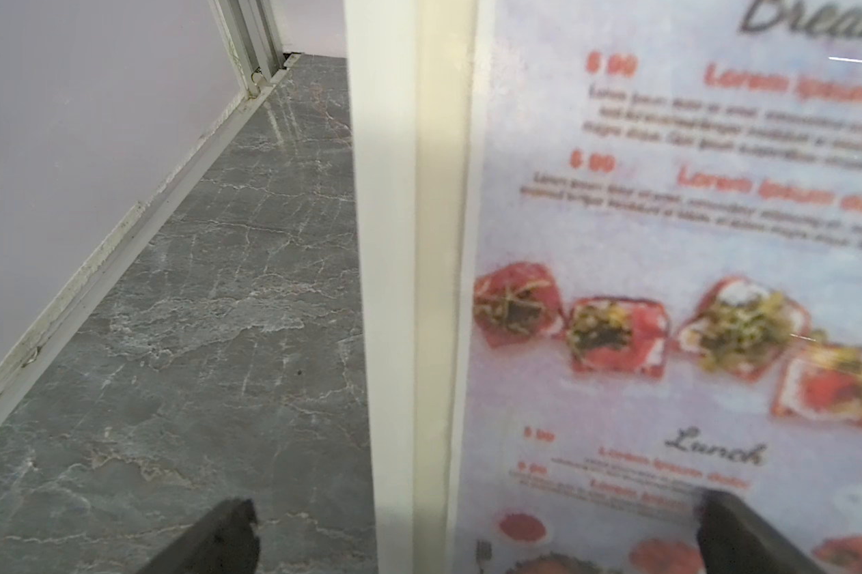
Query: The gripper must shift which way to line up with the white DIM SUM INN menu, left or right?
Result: Easy: right.
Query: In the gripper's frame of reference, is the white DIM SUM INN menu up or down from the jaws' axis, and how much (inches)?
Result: Approximately 2.6 inches up.
